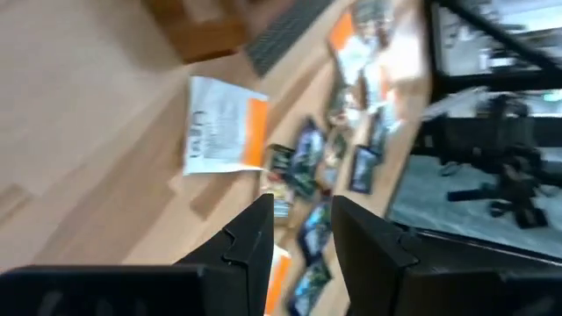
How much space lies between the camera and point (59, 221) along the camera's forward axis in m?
0.140

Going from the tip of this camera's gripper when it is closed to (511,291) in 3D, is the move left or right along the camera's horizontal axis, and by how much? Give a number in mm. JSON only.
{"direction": "right", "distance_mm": 19}

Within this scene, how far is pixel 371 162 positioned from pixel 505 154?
54.1cm

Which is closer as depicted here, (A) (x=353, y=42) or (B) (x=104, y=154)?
(B) (x=104, y=154)

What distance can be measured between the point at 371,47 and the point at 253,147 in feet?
0.851

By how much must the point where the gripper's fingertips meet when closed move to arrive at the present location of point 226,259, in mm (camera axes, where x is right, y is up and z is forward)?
(-22, -2, -50)

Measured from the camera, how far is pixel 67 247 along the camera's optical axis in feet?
0.472

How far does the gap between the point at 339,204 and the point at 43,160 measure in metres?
0.138

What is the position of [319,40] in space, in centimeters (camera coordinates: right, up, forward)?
(3.8, 12.6, 29.8)

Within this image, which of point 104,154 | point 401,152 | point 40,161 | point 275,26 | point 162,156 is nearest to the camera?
point 40,161

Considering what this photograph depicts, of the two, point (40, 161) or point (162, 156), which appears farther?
point (162, 156)

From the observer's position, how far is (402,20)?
48.2 cm

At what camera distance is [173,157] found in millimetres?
184

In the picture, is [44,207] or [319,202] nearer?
[44,207]

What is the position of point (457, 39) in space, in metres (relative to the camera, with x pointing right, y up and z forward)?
(0.391, 0.272, 0.630)

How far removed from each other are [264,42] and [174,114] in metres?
0.103

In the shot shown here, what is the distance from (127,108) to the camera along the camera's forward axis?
15.9 centimetres

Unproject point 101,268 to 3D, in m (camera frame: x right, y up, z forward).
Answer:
(-0.023, -0.013, 0.035)

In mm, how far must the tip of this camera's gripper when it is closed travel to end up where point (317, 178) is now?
211

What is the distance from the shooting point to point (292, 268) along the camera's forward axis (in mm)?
305

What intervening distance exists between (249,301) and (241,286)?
11mm

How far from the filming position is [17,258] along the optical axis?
12.9 centimetres

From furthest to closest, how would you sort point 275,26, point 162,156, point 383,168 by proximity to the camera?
1. point 383,168
2. point 275,26
3. point 162,156

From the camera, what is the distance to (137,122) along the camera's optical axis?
0.539ft

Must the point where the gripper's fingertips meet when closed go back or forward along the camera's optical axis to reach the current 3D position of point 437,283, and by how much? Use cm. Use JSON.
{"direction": "back", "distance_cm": 6.2}

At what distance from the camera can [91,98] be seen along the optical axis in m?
0.145
